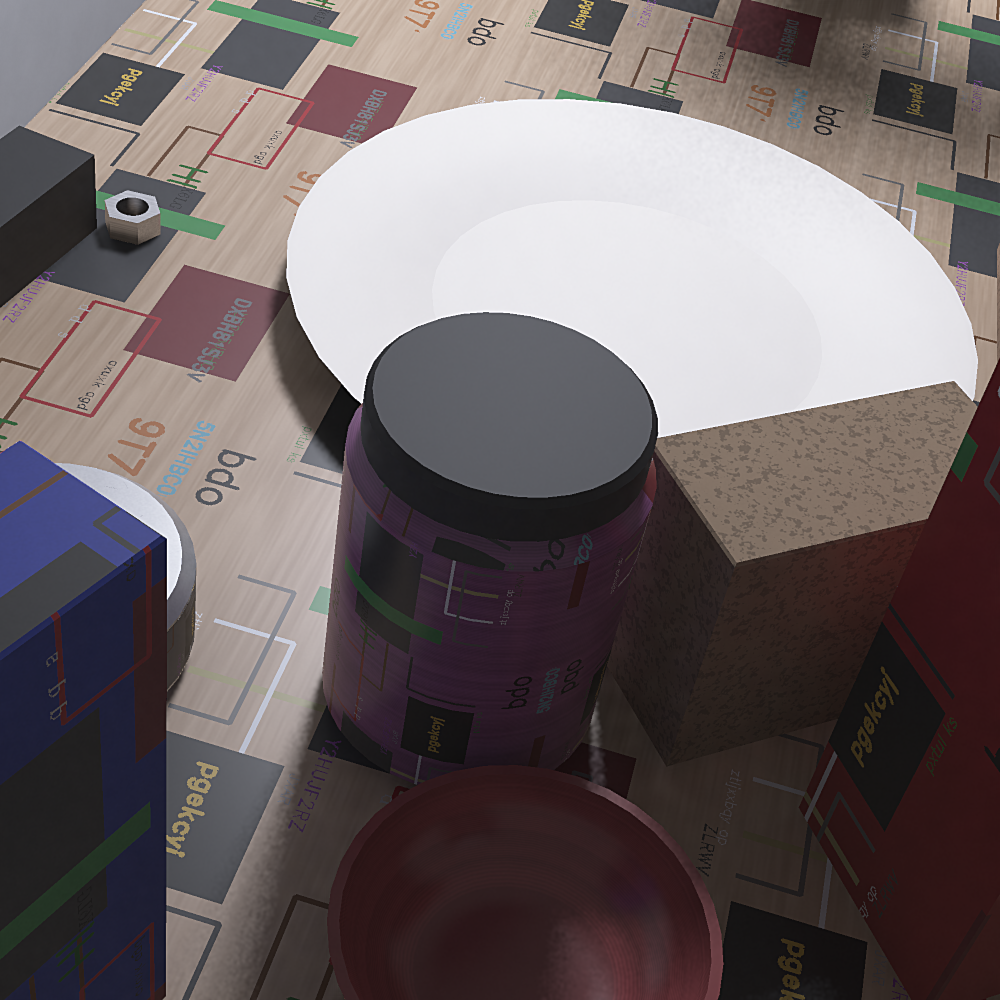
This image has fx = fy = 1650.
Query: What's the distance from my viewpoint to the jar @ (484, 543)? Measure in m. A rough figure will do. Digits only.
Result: 0.40
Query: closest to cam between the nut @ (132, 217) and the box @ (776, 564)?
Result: box
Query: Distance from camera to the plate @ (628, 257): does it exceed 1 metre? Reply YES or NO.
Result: NO
